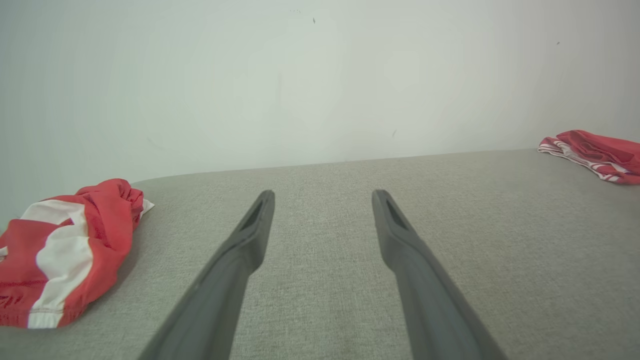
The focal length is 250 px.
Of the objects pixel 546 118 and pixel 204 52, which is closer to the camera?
pixel 204 52

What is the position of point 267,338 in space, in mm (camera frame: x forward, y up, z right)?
(179, -110, -39)

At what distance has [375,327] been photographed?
181mm

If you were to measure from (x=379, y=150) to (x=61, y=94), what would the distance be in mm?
746

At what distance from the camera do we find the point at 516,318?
0.594 ft

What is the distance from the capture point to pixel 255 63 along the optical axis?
0.507m

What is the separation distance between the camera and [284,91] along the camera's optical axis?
0.538 m

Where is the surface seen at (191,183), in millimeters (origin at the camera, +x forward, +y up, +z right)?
(398, 13, -213)

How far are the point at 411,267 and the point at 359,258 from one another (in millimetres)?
165

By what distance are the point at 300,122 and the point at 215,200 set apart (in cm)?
30.8

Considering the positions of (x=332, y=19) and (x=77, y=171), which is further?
(x=77, y=171)

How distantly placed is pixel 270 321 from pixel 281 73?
48.9 cm

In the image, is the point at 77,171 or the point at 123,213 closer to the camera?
the point at 123,213

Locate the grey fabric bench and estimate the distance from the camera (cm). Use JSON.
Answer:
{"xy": [500, 225], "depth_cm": 26.3}

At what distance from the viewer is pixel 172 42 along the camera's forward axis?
0.477 m

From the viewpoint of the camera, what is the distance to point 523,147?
64.8cm

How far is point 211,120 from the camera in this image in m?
0.554

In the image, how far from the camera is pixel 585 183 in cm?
33.7
